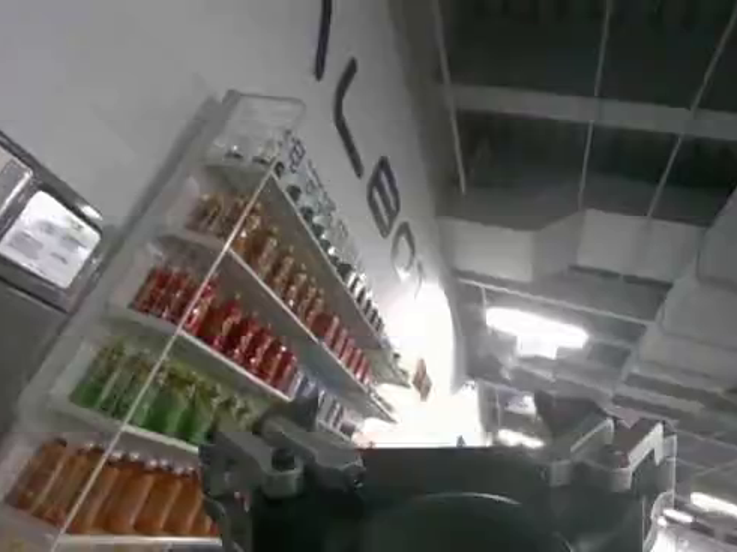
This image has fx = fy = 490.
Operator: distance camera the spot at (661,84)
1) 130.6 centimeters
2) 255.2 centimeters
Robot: 2
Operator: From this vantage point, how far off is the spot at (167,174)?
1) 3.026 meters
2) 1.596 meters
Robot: 2
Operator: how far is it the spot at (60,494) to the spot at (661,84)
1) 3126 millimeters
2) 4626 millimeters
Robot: 1
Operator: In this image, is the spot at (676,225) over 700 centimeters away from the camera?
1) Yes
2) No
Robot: 2
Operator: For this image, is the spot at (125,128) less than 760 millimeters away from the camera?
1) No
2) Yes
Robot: 1
